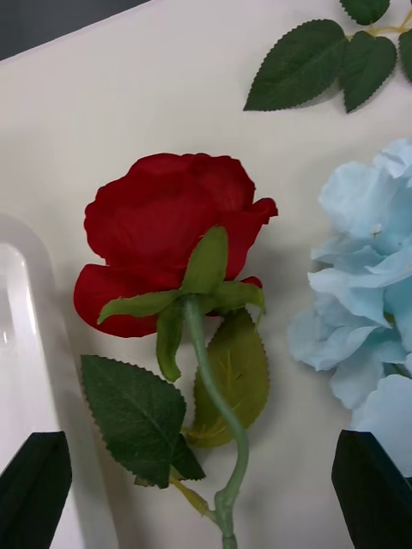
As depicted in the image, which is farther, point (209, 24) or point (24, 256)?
point (209, 24)

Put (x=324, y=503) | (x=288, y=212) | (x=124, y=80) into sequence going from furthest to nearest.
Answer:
(x=124, y=80)
(x=288, y=212)
(x=324, y=503)

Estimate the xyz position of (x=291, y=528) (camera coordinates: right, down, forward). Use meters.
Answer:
(0.041, 0.120, 0.157)

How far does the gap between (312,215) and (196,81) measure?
4.93 inches

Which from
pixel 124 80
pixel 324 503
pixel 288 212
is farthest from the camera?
pixel 124 80

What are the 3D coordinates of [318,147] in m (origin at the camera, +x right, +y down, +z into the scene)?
(0.070, -0.079, 0.207)

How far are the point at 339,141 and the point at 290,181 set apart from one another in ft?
0.13

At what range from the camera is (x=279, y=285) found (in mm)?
188

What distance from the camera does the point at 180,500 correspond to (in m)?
0.17

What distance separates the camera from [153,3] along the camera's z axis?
0.25m

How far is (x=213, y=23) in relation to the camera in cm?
24.2

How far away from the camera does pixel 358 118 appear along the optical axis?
0.21 m

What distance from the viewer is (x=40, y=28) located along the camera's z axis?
0.27 meters

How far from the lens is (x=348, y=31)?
0.739ft

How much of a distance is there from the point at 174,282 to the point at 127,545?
13.6 centimetres

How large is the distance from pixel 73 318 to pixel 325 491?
0.16m

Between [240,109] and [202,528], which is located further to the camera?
[240,109]

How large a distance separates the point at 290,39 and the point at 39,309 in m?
0.22

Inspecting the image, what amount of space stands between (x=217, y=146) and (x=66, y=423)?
178 millimetres

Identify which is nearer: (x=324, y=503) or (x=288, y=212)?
(x=324, y=503)

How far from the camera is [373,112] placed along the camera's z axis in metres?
0.21

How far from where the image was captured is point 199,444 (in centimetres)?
16.6

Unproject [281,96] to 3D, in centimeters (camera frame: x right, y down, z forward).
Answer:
(4.9, -11.5, 21.4)
